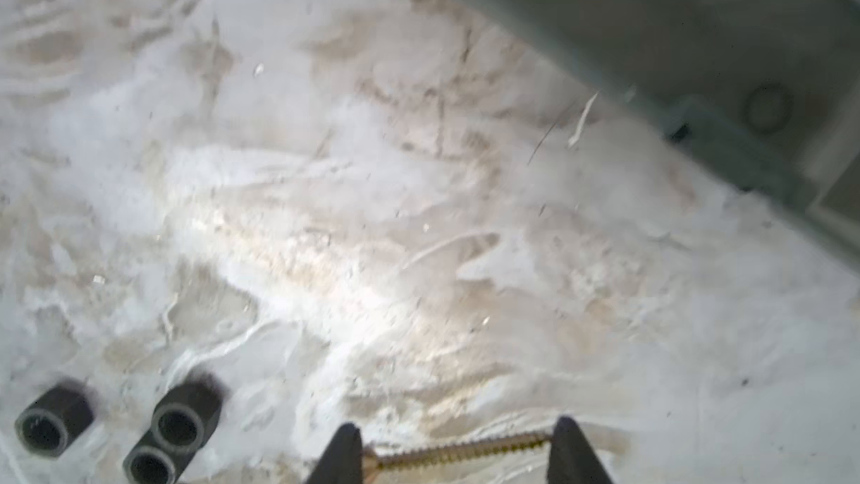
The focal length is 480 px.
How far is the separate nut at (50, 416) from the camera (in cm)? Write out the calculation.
Physical span ≈ 2.0 cm
Edge pixels: (35, 401), (74, 440)
Span in pixels = √((74 − 35)² + (440 − 401)²) = 55 px
Distance = focal length × physical span ÷ span in pixels = 480 × 2.0 ÷ 55 = 17.5 cm
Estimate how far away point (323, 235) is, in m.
0.17
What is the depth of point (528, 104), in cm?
16.0
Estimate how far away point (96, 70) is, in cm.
16.3
